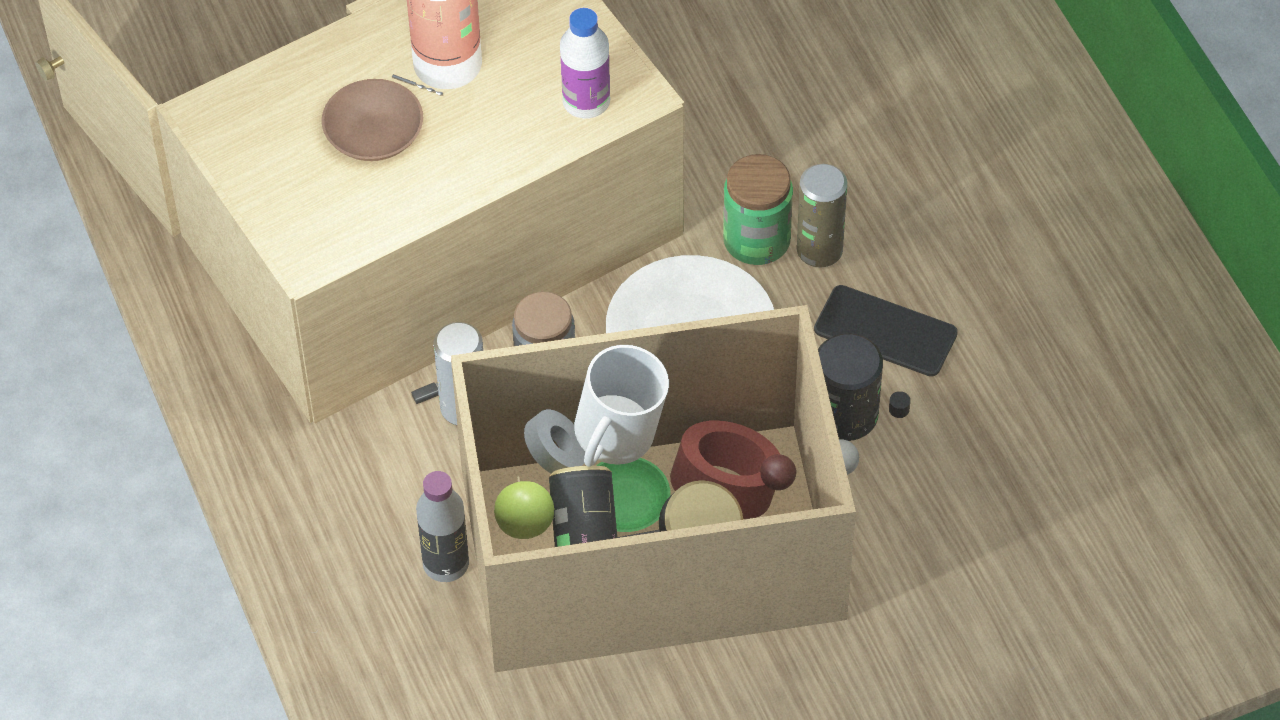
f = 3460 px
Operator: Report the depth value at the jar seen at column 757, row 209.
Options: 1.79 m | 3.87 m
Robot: 3.87 m
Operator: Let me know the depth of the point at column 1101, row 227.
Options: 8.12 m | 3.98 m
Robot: 3.98 m
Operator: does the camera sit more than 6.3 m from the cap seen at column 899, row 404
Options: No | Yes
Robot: No
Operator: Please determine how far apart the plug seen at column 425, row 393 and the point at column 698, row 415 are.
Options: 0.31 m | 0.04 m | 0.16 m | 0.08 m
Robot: 0.31 m
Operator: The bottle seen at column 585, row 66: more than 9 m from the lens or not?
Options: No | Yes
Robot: No
